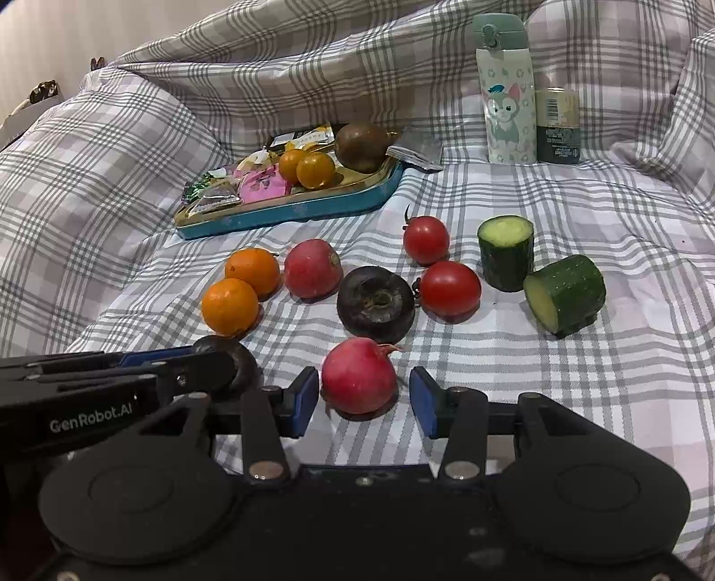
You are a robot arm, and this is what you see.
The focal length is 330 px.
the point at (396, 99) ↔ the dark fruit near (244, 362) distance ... 42.0cm
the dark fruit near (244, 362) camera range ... 17.5cm
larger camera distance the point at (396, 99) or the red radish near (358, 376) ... The point at (396, 99)
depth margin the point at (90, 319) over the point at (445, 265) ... 15.0cm
